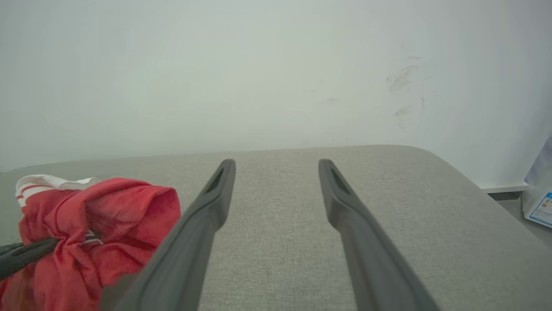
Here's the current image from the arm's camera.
Query: Of the two, the point at column 253, row 114 and the point at column 77, row 279, which one is farther back? Use a full sentence.
Result: Of the point at column 253, row 114 and the point at column 77, row 279, the more distant from the viewpoint is the point at column 253, row 114.
Query: Give me the depth of the point at column 134, row 170. Measure in cm. Use a full sentence.
Result: Looking through the camera, the point at column 134, row 170 is about 44 cm away.
Query: How far is the garment located at column 99, row 225 from me, looking through this camera (cm)? Use a full sentence.
Result: The garment located at column 99, row 225 sits 19 cm from the camera.
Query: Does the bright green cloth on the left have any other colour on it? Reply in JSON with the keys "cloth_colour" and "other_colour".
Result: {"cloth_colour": "red, not green", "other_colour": "white"}
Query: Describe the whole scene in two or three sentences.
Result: Two dark gripper fingers reach over a grey surface that is mostly bare. On the left, a crumpled red and white cloth is touched by another dark tool or gripper. Behind the surface is a pale wall with a few smudges, and something clear with a blue and white label is partly visible at the right edge.
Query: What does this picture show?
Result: It shows a gripper's two fingers over a grey surface, with a crumpled red and white cloth to the left and a pale wall behind.
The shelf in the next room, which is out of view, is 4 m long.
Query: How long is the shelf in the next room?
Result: 4 m long
